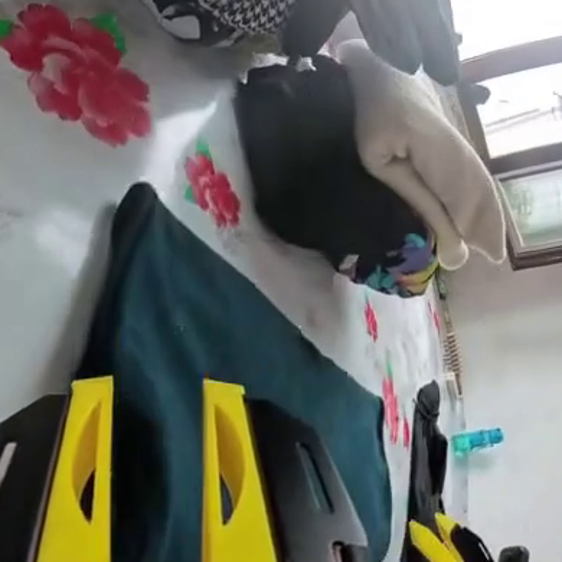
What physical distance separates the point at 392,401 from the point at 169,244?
0.705 metres

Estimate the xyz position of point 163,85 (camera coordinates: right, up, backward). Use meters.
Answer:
(-0.108, 0.207, -0.395)

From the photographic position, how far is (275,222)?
19.50 inches

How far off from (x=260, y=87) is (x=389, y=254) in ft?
0.925

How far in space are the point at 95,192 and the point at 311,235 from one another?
0.973ft

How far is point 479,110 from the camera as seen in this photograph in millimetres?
2049

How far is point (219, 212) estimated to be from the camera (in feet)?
1.347

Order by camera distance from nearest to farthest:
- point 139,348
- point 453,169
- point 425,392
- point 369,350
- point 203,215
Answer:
1. point 139,348
2. point 203,215
3. point 453,169
4. point 369,350
5. point 425,392

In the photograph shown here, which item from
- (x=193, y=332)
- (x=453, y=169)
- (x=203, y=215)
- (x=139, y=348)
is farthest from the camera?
(x=453, y=169)

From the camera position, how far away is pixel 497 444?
5.977 ft

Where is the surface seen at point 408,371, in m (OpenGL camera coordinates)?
(0.349, -0.224, -1.074)

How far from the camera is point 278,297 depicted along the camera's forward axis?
47.0 cm

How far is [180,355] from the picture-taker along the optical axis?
0.873 ft

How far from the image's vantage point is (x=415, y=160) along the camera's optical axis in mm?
512

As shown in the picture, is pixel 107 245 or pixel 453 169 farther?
pixel 453 169

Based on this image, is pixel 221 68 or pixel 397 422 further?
pixel 397 422

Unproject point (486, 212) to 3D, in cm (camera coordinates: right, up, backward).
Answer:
(27.6, 10.0, -52.9)

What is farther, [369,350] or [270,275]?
[369,350]

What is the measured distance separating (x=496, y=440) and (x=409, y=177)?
5.469 ft

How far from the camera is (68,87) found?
277mm

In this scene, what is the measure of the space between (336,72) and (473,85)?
175.0cm

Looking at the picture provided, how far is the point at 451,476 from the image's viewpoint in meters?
1.690

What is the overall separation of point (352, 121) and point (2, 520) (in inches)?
22.22
